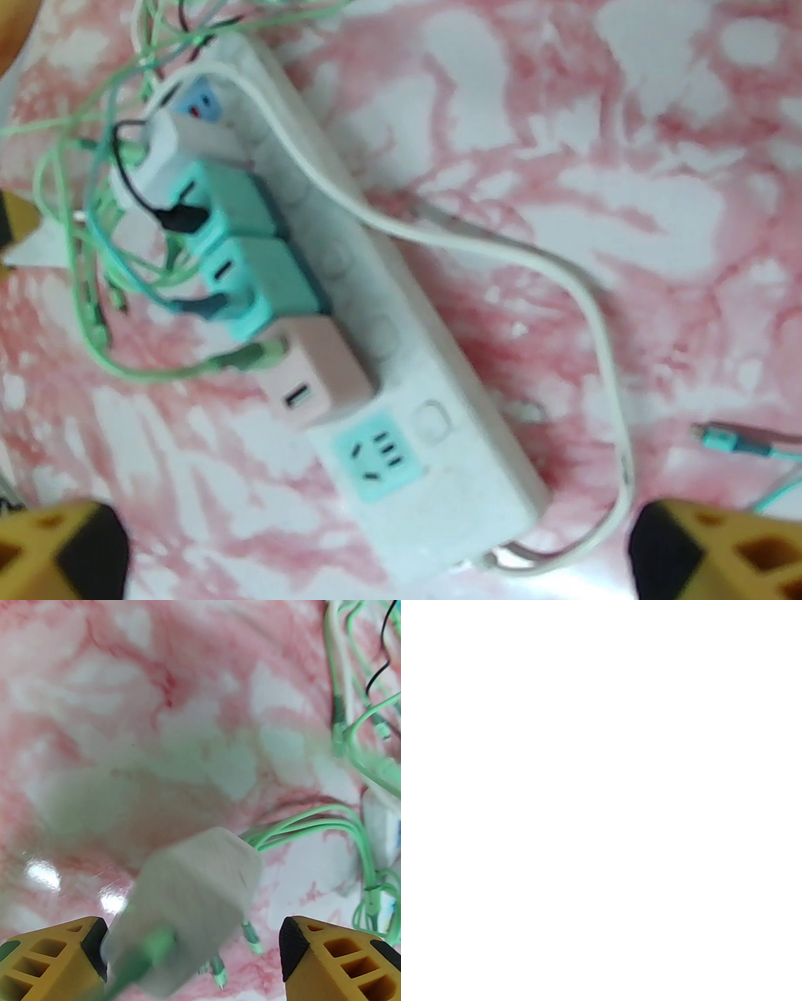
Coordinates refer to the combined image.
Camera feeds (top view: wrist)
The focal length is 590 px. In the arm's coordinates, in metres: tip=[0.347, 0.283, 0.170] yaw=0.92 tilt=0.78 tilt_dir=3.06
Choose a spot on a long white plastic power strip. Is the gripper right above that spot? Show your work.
Long white plastic power strip: at (469, 472)
Where the gripper would land: (571, 427)
Gap right in the image ≈ -0.037 m
Gap up in the image ≈ -0.014 m
Image right, in the arm's axes = (cos(yaw), sin(yaw)) = (cos(0.92), sin(0.92)) = (0.606, 0.796)
Image up, in the arm's axes = (-sin(yaw), cos(yaw)) = (-0.796, 0.606)
Move = gap right × image right + gap up × image up = -0.037 × (0.606, 0.796) + (-0.014) × (-0.796, 0.606) = (-0.011, -0.038) m
New position = tip + move = (0.347, 0.283) + (-0.011, -0.038) = (0.336, 0.245) m
Length of the move = √((-0.011)² + (-0.038)²) = 0.040 m
Lined up (within 0.02 m)? 0.040 ≥ 0.02, so no
